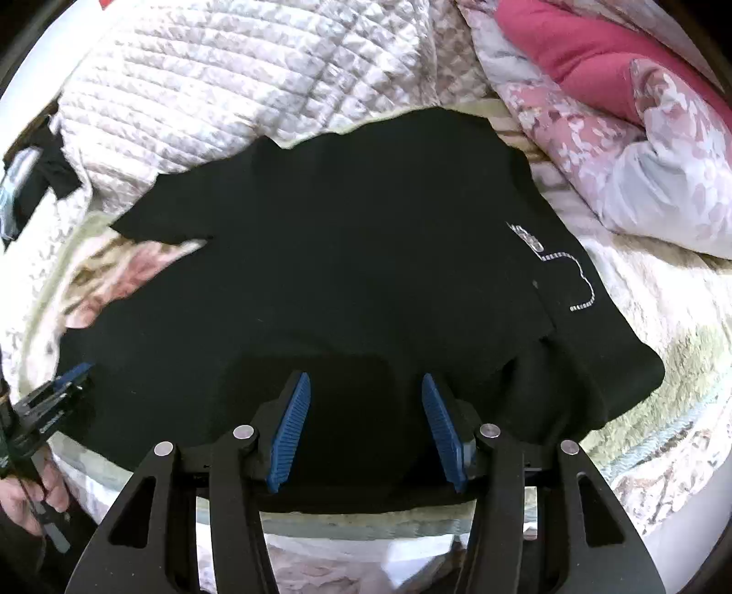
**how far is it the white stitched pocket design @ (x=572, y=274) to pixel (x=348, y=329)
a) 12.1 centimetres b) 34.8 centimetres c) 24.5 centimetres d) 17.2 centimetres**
a

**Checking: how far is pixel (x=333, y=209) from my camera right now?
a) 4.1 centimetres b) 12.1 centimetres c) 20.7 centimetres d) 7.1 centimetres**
c

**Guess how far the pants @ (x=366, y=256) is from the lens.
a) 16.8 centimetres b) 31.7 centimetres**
a

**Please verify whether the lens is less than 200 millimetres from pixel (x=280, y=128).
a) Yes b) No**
b

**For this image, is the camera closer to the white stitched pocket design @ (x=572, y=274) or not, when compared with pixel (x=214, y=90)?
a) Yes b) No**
a

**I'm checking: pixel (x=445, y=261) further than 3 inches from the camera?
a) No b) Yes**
b

